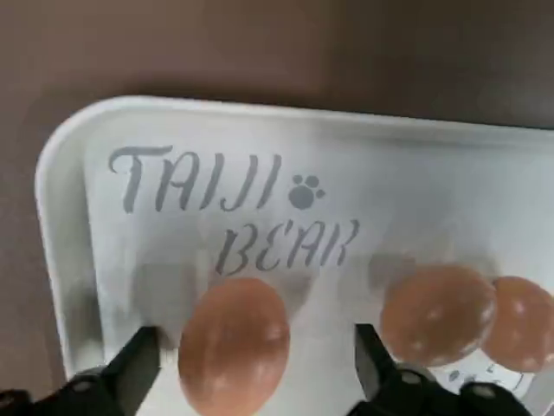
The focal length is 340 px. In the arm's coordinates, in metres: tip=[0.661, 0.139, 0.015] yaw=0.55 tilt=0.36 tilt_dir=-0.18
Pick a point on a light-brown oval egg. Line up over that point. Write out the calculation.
Light-brown oval egg: at (520, 341)
Spot straight below the gripper: (259, 327)
Gap right in the image ≈ 0.133 m
Gap up in the image ≈ -0.022 m
Image right, in the arm's axes = (cos(yaw), sin(yaw)) = (cos(0.55), sin(0.55)) = (0.853, 0.523)
Image up, in the arm's axes = (-sin(yaw), cos(yaw)) = (-0.523, 0.853)
Move = gap right × image right + gap up × image up = 0.133 × (0.853, 0.523) + (-0.022) × (-0.523, 0.853) = (0.125, 0.051) m
Target = tip + move = (0.661, 0.139) + (0.125, 0.051) = (0.786, 0.190) m
Length of the move = √(0.125² + 0.051²) = 0.135 m
Lined up to begin with (within 0.02 m)? 0.135 ≥ 0.02, so no
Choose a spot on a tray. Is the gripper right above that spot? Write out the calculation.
Tray: at (168, 197)
Spot straight below the gripper: (259, 327)
Gap right in the image ≈ -0.032 m
Gap up in the image ≈ 0.066 m
Image right, in the arm's axes = (cos(yaw), sin(yaw)) = (cos(0.55), sin(0.55)) = (0.853, 0.523)
Image up, in the arm's axes = (-sin(yaw), cos(yaw)) = (-0.523, 0.853)
Move = gap right × image right + gap up × image up = -0.032 × (0.853, 0.523) + 0.066 × (-0.523, 0.853) = (-0.062, 0.040) m
Target = tip + move = (0.661, 0.139) + (-0.062, 0.040) = (0.599, 0.179) m
Length of the move = √((-0.062)² + 0.040²) = 0.074 m
Lined up (within 0.02 m)? 0.074 ≥ 0.02, so no
